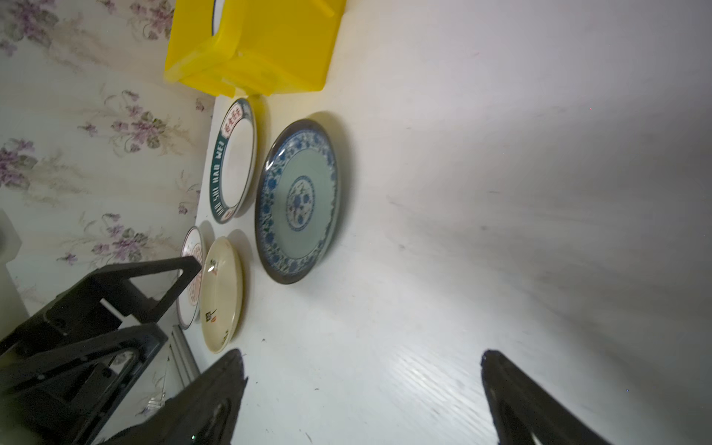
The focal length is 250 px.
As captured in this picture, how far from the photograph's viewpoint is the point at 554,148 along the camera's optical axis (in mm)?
117

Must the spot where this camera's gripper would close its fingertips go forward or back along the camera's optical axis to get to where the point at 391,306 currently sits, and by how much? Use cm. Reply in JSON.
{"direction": "forward", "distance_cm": 7.6}

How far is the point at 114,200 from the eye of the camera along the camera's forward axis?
50.6cm

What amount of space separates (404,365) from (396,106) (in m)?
0.17

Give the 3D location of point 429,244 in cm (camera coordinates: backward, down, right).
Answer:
(-15.6, 1.4, 4.3)

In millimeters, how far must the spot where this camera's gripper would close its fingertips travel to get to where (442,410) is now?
81

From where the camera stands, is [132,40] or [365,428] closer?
[365,428]

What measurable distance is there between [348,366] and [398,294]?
7.2 cm

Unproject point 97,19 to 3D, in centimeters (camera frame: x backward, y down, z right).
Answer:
(-45.8, -34.6, -48.3)

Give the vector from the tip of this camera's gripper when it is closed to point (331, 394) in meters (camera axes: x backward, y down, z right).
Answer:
(-0.107, 0.081, -0.022)

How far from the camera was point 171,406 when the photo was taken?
69 mm

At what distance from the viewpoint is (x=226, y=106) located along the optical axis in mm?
481

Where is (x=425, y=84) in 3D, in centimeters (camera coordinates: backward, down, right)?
(-17.1, -8.7, 4.4)

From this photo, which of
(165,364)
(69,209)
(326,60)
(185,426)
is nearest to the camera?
(185,426)

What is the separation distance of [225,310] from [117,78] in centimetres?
48.7

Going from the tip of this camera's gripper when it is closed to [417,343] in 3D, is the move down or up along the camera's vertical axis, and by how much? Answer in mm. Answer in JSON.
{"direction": "down", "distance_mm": 21}

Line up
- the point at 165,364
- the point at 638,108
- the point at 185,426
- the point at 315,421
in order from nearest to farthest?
the point at 185,426, the point at 638,108, the point at 315,421, the point at 165,364

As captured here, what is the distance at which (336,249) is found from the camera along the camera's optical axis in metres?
0.22

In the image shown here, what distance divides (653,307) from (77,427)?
280 millimetres

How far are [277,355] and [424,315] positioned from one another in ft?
0.60

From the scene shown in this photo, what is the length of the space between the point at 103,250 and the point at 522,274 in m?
0.71

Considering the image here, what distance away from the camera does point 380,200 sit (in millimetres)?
187

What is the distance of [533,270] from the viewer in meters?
0.12

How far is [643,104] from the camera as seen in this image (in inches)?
3.87

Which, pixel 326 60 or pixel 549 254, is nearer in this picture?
pixel 549 254

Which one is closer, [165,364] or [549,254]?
[549,254]

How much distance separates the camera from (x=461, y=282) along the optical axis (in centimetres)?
13.9
